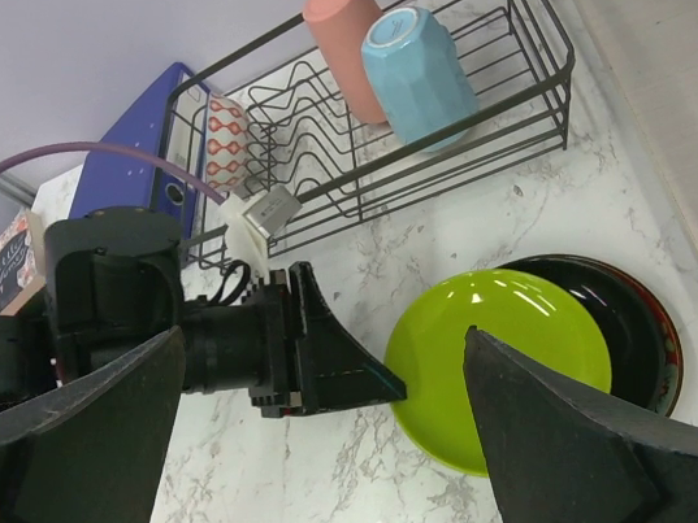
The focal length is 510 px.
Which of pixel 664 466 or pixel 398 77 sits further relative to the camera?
pixel 398 77

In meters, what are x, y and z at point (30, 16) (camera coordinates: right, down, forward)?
(-0.429, -0.331, 0.668)

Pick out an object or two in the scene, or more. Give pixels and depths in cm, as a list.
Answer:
- red-and-black bowl [642, 317]: 33.9 cm

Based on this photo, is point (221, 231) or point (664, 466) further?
point (221, 231)

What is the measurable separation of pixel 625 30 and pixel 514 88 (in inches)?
4.44

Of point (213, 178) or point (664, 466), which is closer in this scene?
point (664, 466)

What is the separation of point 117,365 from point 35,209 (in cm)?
95.8

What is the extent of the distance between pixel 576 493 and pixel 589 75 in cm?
48.2

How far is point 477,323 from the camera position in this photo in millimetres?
395

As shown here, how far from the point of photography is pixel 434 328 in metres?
0.393

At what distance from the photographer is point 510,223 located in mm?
443

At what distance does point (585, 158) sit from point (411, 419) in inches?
10.45

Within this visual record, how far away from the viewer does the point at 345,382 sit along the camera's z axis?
34.1 centimetres

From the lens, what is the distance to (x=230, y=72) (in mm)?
748

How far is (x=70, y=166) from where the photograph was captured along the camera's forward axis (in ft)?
2.989

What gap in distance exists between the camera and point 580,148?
0.447m

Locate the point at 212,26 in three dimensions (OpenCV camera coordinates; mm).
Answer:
(-187, -321, 689)

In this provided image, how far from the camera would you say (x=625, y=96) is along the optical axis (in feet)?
1.232
